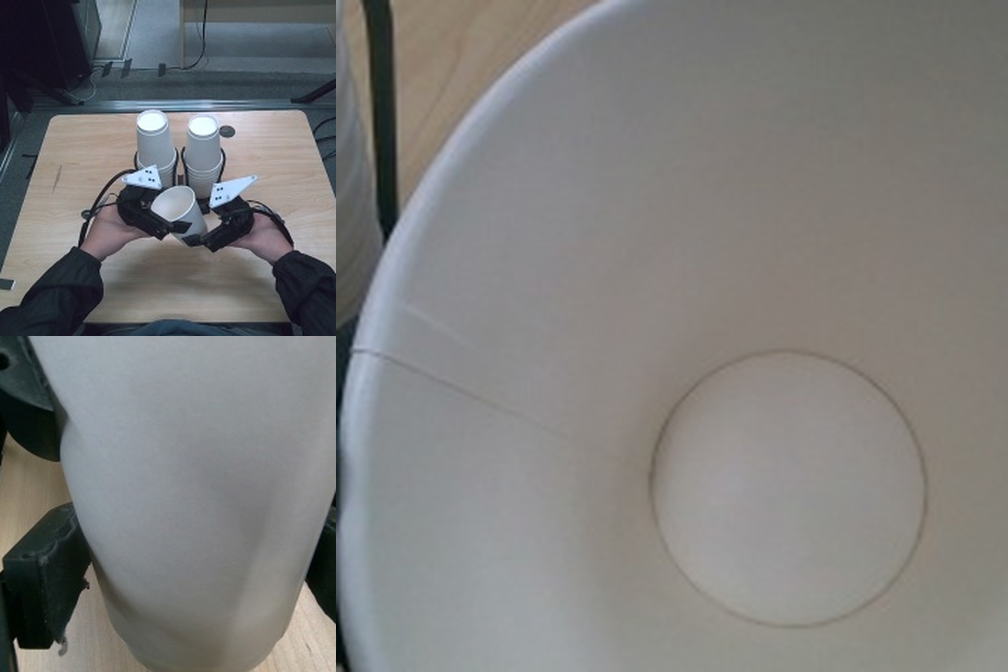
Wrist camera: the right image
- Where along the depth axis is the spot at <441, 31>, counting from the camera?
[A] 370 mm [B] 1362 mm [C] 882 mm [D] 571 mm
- A
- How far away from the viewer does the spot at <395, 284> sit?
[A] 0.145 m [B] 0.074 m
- B
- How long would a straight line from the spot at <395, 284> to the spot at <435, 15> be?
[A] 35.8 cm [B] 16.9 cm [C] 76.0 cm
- A
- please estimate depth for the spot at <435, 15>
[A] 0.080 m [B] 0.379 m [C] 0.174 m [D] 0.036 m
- B
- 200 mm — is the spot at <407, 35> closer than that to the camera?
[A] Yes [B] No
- B
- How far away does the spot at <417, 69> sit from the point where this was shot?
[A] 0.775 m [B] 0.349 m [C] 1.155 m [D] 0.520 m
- B
